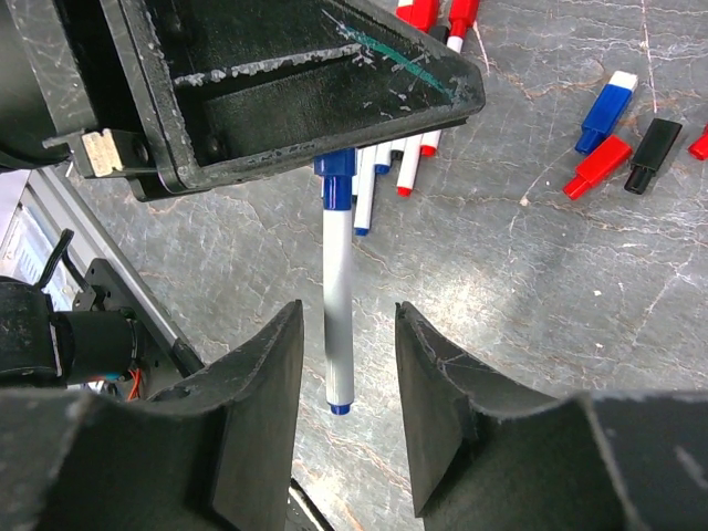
Q1. What's the real length of the white pen barrel @ (x=335, y=220), longest dimension?
A1. roughly 6.9cm

Q2. I'm trying to figure out if the white pen barrel @ (x=335, y=220) or the red cap @ (x=613, y=152) is closer to the camera. Which?
A2. the white pen barrel

Q3. Width of the red cap @ (x=613, y=152) please.
A3. roughly 1.3cm

